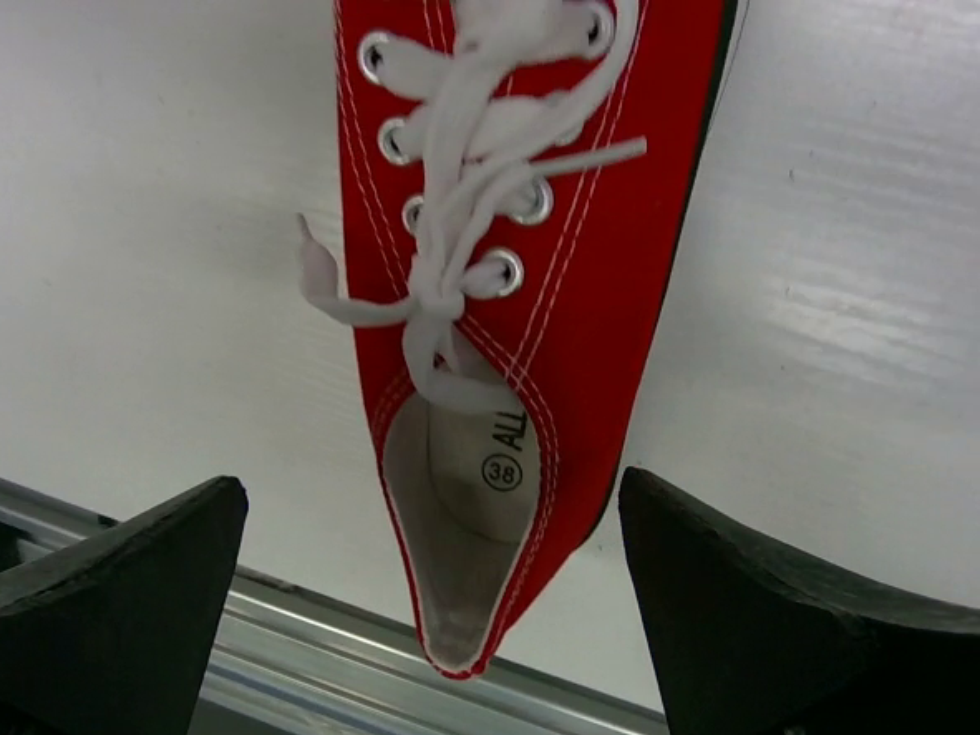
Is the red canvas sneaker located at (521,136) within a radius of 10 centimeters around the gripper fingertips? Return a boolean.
true
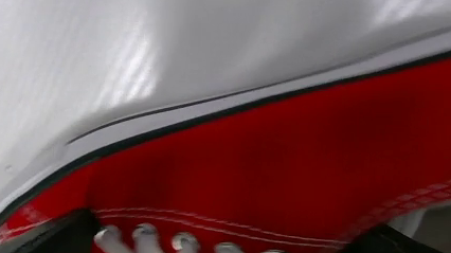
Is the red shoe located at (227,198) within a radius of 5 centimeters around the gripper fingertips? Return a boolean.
true
